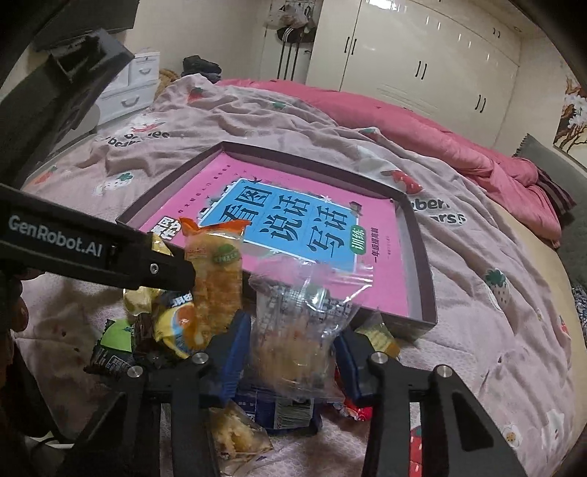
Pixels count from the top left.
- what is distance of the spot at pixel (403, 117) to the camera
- 61.7 centimetres
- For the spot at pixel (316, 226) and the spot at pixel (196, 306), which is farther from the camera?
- the spot at pixel (316, 226)
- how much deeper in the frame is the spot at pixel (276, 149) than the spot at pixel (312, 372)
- 28.6 centimetres
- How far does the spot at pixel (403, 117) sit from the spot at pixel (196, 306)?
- 85.3 centimetres
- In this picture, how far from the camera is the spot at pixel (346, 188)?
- 32.2 centimetres
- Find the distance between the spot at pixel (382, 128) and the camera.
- 57.0 centimetres
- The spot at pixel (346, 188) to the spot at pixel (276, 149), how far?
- 15.5 centimetres
